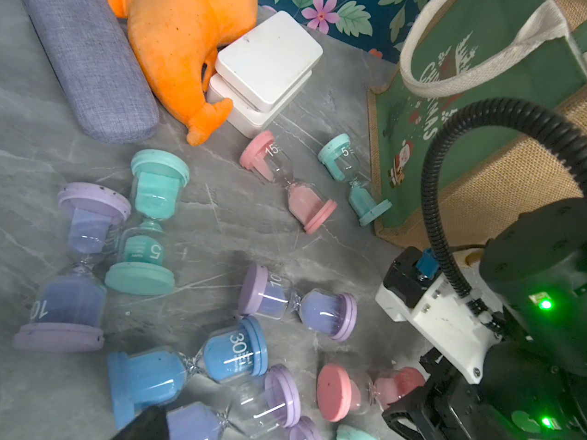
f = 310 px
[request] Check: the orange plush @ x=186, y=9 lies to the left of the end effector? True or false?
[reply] True
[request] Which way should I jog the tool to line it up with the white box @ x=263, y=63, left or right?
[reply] Left, judging by the image.
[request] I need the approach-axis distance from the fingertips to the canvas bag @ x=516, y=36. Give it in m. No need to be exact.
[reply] I'd say 0.24 meters.
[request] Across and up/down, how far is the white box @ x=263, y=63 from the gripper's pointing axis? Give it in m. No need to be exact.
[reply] The gripper should go 0.06 meters left and 0.10 meters up.
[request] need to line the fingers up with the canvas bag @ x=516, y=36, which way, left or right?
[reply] My answer: right.
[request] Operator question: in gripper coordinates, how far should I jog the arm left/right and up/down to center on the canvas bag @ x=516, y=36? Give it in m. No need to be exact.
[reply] Go 0.16 meters right and 0.12 meters up.
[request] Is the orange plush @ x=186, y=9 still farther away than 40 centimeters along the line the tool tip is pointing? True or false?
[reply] False
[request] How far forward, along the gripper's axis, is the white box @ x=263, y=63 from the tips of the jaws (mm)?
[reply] 303 millimeters in the pointing direction.
